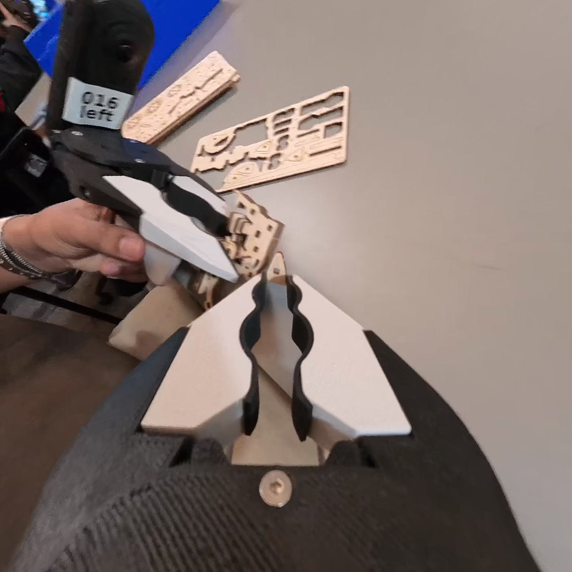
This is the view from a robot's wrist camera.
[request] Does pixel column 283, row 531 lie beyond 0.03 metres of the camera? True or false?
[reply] True
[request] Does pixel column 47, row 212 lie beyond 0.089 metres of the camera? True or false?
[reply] True
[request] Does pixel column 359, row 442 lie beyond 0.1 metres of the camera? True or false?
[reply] False
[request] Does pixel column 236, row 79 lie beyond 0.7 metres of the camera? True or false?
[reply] False
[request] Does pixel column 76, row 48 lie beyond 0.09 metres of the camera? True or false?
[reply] True
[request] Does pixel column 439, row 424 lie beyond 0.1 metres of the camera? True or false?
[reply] False
